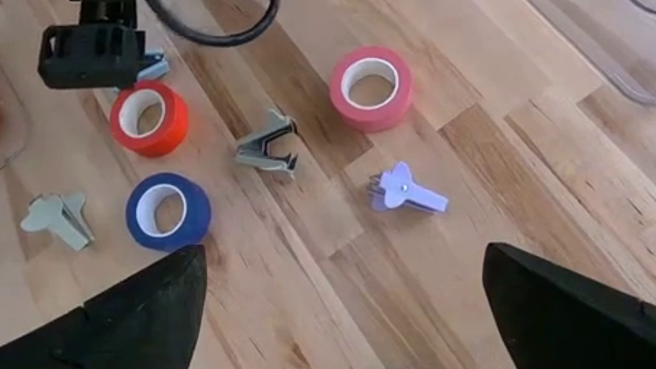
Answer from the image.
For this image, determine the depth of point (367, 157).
36.9 cm
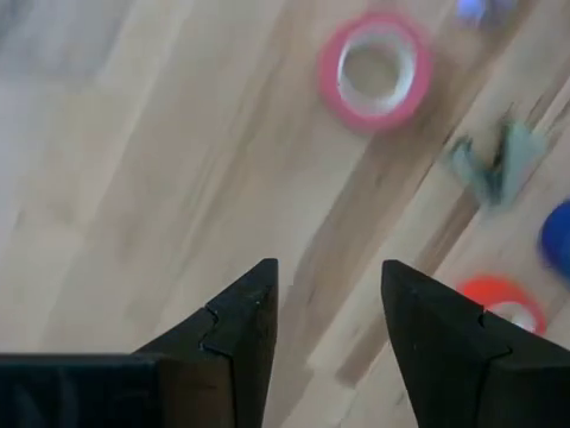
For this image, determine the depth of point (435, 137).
25.0 cm
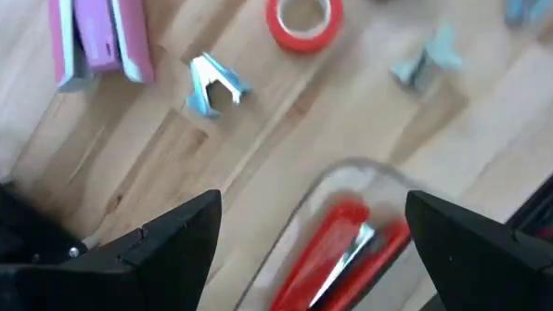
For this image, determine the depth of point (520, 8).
24.5 cm
